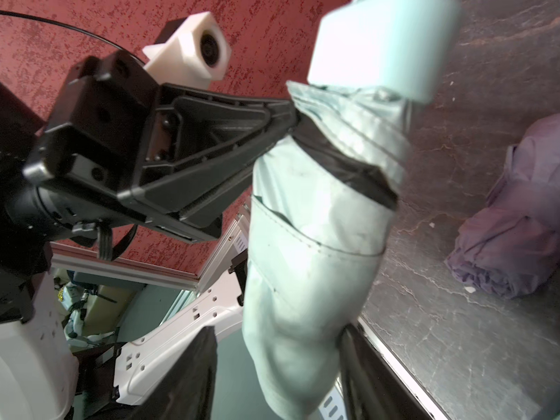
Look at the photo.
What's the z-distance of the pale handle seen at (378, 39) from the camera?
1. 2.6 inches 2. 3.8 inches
1
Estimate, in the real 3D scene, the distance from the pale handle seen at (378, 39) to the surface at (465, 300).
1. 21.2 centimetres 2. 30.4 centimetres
2
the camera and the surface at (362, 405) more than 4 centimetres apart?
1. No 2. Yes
2
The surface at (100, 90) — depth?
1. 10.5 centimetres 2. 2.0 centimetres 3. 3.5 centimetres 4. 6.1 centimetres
1
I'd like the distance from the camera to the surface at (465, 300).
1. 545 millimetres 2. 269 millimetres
2
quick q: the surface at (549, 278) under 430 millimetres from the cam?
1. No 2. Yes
2
